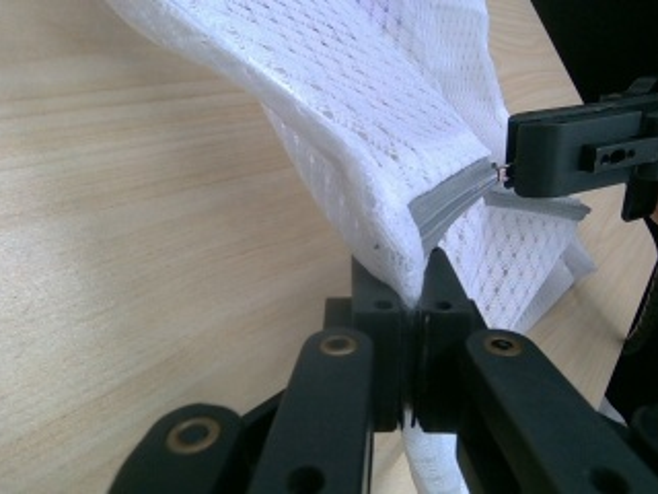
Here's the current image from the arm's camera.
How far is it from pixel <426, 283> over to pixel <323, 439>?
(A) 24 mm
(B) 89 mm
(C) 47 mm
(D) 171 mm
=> C
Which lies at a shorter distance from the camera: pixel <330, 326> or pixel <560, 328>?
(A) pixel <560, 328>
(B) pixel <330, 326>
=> B
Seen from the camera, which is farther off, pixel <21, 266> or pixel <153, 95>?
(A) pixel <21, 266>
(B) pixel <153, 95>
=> B
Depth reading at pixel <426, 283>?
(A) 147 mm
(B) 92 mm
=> B
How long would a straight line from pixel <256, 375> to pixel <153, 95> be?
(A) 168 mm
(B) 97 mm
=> B
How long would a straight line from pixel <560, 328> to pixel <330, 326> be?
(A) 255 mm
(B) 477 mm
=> A
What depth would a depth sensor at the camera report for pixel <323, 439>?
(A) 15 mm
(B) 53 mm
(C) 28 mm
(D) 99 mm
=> B
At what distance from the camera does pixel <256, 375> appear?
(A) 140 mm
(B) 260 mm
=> A
